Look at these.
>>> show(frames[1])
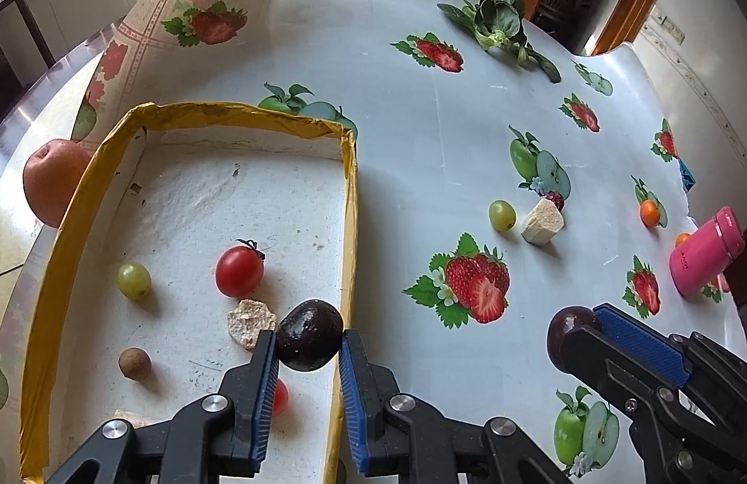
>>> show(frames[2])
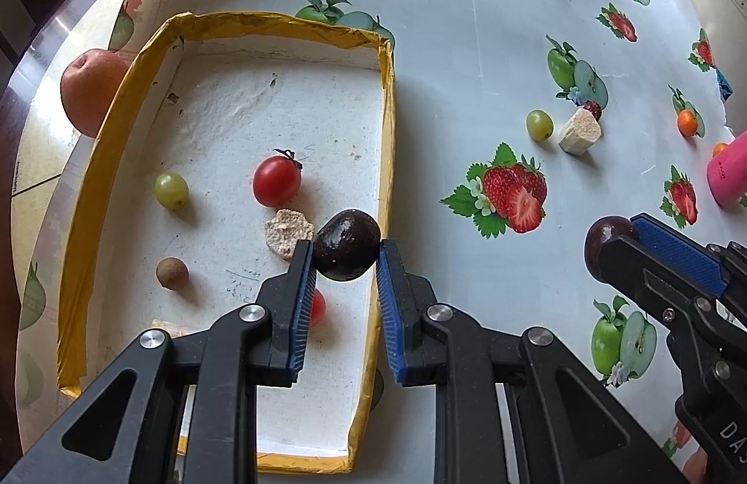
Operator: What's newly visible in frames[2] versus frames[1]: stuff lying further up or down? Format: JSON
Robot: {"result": "down"}
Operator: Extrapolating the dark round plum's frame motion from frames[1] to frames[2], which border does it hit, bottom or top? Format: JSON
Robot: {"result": "top"}
